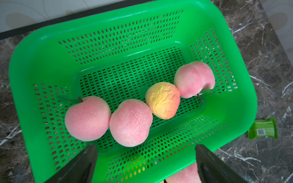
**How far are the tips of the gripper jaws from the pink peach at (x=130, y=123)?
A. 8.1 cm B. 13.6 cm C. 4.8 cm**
A. 8.1 cm

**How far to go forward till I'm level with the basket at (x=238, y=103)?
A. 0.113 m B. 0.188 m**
A. 0.113 m

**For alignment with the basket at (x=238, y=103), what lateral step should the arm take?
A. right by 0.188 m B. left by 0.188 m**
A. right by 0.188 m

